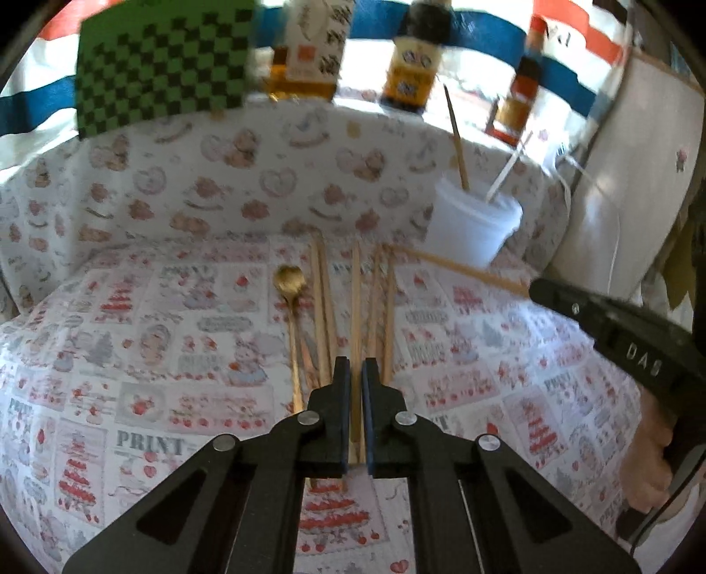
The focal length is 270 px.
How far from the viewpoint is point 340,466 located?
2.62 inches

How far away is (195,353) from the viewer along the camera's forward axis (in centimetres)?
17.0

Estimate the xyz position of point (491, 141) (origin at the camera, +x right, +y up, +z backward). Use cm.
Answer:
(19.3, 21.1, -29.2)

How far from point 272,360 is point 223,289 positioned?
0.281 ft

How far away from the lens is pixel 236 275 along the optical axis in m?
0.24

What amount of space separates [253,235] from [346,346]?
0.17 m

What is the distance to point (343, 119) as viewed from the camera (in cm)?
22.0

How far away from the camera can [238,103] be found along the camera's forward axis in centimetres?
16.7

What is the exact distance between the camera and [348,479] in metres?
0.13

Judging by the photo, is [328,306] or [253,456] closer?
[253,456]

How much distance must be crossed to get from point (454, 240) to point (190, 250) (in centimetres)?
27.2

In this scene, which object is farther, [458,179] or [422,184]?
[422,184]

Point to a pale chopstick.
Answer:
(354, 309)

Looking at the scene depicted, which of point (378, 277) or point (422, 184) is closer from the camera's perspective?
point (378, 277)

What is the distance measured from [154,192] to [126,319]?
12.7cm

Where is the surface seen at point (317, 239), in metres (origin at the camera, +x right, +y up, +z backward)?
(-0.038, 0.061, -0.297)

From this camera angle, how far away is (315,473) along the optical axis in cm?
6.7

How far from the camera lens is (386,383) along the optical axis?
185 millimetres
